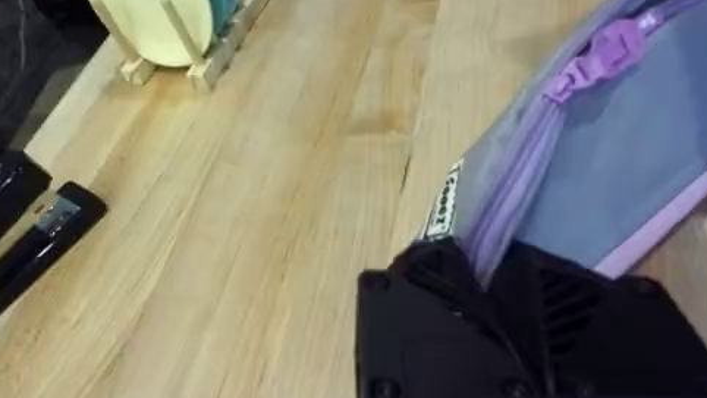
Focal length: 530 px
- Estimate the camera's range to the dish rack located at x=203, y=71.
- Somewhere near 418 millimeters.
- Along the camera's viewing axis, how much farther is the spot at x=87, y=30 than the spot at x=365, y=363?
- Roughly 2148 millimeters.
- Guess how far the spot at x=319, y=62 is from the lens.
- Roughly 419 millimeters.
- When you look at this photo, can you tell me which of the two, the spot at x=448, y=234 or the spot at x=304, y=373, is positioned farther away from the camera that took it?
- The spot at x=304, y=373 lies farther out.
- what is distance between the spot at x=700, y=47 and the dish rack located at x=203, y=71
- About 327 millimeters apart.
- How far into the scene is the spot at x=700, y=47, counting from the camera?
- I'd say 236 millimeters.
